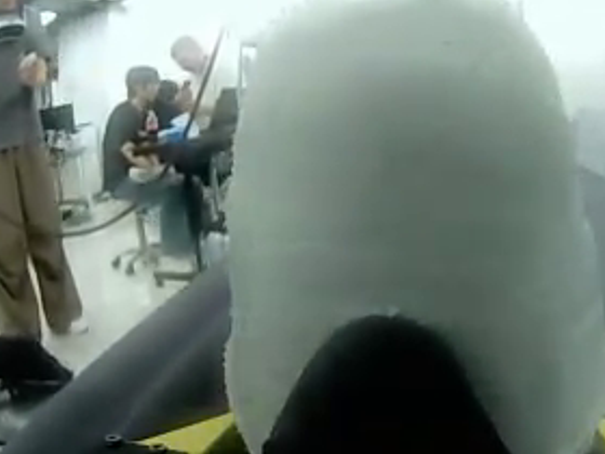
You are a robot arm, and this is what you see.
[request] Using depth, how far is the spot at (81, 241) from the spot at (454, 184)?
[reply] 12.8 feet
[request] Which of these two is further from the camera: the spot at (599, 241), the spot at (81, 241)?
[reply] The spot at (81, 241)
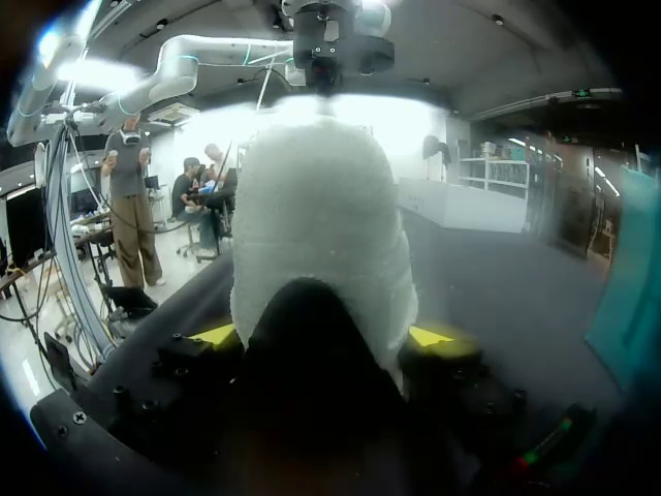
[request] Using depth, how far is the spot at (187, 194) from the spot at (364, 268)?
[reply] 8.4 feet
[request] Which of these two is further from the camera: the spot at (324, 282), the spot at (187, 194)?
[reply] The spot at (187, 194)
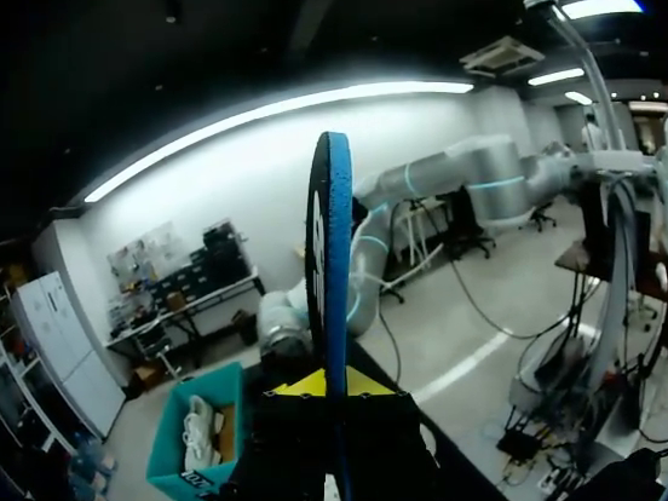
[request] Using depth, how far is the spot at (517, 138) from the spot at (489, 369)?
[reply] 13.8 feet
[request] Which of these two is further from the camera: the spot at (266, 410), the spot at (441, 64)?
[reply] The spot at (441, 64)
